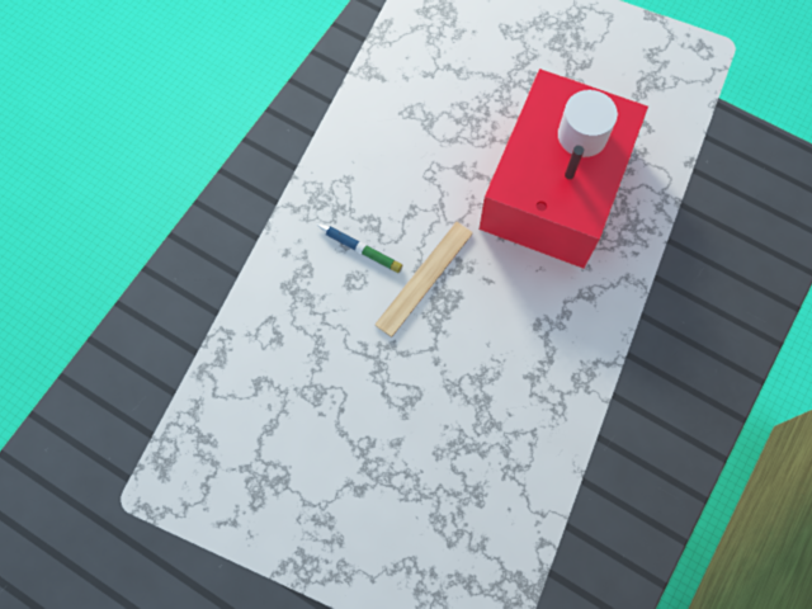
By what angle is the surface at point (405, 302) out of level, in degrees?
1
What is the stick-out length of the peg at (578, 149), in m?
0.041
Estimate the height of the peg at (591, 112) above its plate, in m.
0.035
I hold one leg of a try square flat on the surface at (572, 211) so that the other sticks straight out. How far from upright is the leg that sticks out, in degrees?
0
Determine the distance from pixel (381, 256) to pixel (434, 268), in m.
0.047
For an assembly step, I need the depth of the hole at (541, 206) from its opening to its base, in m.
0.004
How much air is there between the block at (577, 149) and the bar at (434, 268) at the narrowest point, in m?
0.007
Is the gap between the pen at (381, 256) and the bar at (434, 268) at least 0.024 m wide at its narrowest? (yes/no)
No.
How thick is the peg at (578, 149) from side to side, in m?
0.008
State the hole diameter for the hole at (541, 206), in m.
0.009
